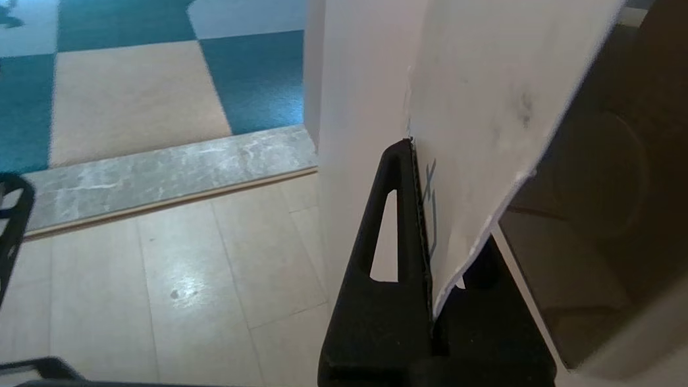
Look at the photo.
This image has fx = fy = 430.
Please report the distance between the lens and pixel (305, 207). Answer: 128.7 centimeters
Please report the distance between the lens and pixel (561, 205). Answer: 12.5 centimeters
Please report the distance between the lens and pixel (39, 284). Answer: 107.5 centimeters
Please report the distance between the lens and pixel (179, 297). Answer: 107.4 centimeters
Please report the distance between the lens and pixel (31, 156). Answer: 134.4 centimeters
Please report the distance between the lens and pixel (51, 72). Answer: 164.7 centimeters
